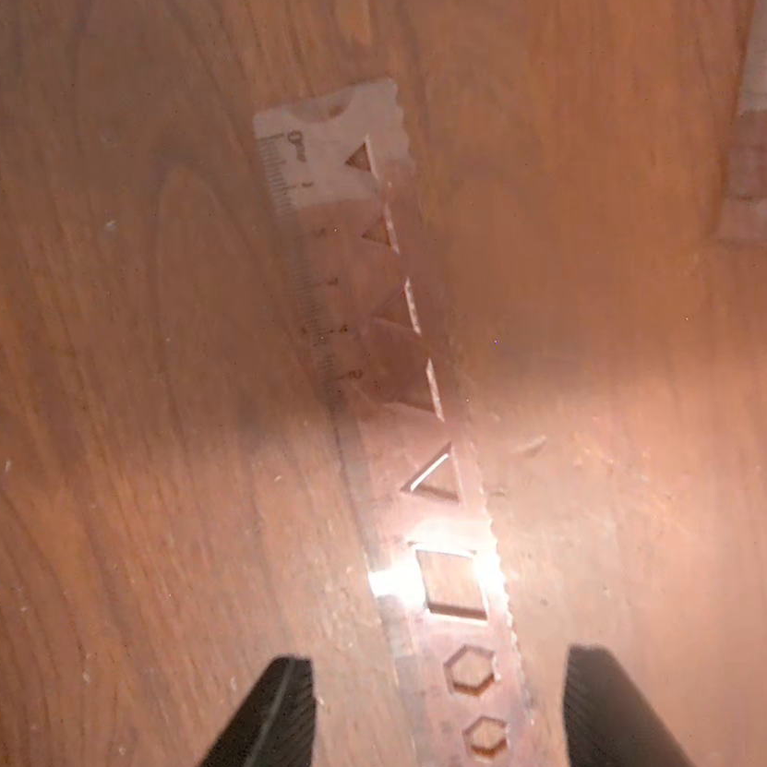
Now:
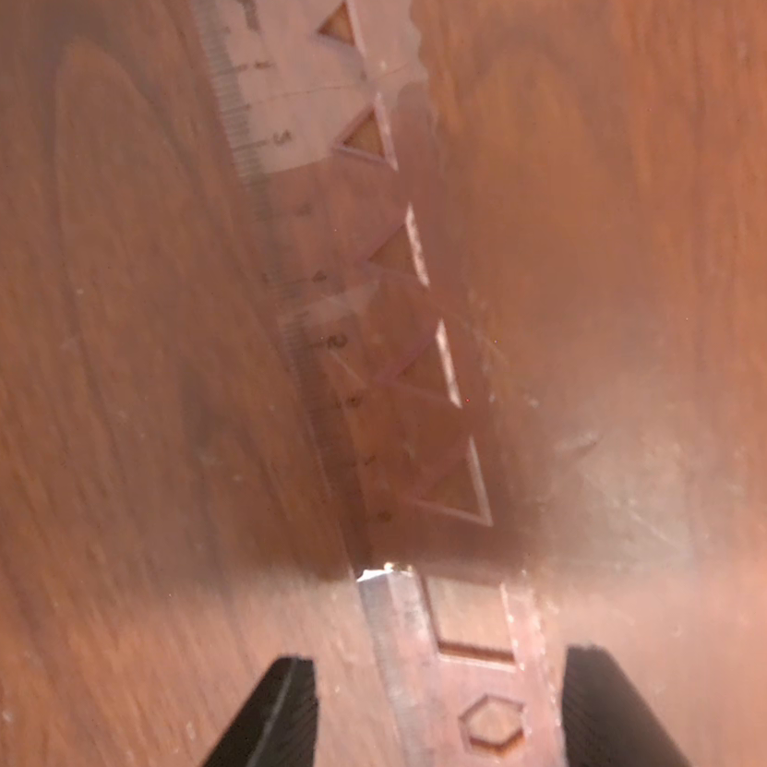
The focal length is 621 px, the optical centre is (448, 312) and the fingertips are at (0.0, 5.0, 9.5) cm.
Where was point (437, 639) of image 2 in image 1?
[428, 601]
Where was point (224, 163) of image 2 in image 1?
[277, 250]
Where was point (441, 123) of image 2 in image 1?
[429, 223]
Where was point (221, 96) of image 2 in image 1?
[277, 205]
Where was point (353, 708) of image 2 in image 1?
[362, 662]
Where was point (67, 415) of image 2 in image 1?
[153, 433]
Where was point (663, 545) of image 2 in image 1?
[593, 523]
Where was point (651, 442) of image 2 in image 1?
[581, 445]
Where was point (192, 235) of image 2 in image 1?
[252, 300]
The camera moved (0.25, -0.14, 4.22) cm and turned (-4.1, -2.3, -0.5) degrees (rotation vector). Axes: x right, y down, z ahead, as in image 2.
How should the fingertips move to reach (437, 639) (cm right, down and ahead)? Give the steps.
In image 1: (428, 601)
Lens distortion: small
Without the rotation = (428, 601) rotated by (4.1, 2.3, 0.5) degrees = (451, 548)
Parallax in y = 548 - 639 = -91 px
Pixels from centre = 548 - 312 = 236 px
Depth = (focal length · move down - pixels from centre · move ahead) / parallax = (621 · (-0.14) - 236 · 4.22) / (-91) = (-86.94 - 995.92) / (-91) = -1082.86 / (-91) = 11.9 cm
Right of the camera ≈ -0.2 cm
Down from the camera ≈ 5.9 cm
From the fingertips = (right, down, depth) - fingertips = (-0.2, 5.9, 11.9) - (0.0, 5.0, 9.5) = (-0.2, 0.9, 2.4) cm
Between the fingers? no
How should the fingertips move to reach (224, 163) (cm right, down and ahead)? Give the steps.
In image 1: (277, 250)
Lens distortion: small
Without the rotation = (277, 250) rotated by (4.1, 2.3, 0.5) degrees = (303, 204)
Parallax in x = 303 - 224 = 79 px
Pixels from centre = 303 - 448 = -145 px
Depth = (focal length · move right - pixels from centre · move ahead) / parallax = (621 · 0.25 - (-145) · 4.22) / 79 = (155.25 - (-611.9)) / 79 = 767.15 / 79 = 9.7 cm
Right of the camera = (x - centre x) · depth / focal length = (224 - 448) · 9.7 / 621 = -3.5 cm
Down from the camera = (y - centre y) · depth / focal length = (163 - 312) · 9.7 / 621 = -2.3 cm
From the fingertips = (right, down, depth) - fingertips = (-3.5, -2.3, 9.7) - (0.0, 5.0, 9.5) = (-3.5, -7.3, 0.2) cm
Between the fingers? no
